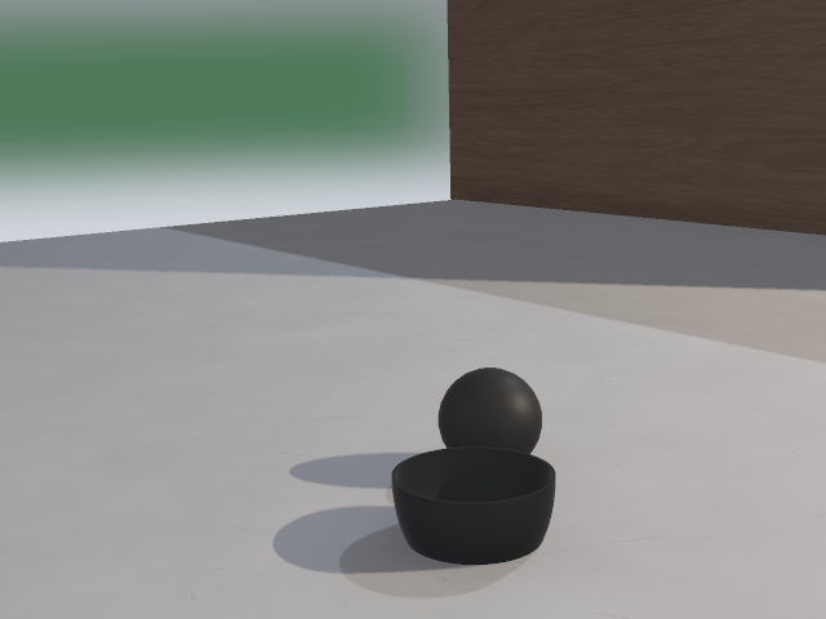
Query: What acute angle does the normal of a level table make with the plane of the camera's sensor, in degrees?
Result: About 11 deg.
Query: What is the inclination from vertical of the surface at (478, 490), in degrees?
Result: About 15 deg.
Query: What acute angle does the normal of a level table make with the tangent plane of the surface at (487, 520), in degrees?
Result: About 4 deg.
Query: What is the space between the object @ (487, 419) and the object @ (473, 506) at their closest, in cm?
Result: About 1.9 centimetres.
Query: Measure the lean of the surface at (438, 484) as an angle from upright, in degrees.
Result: About 11 deg.
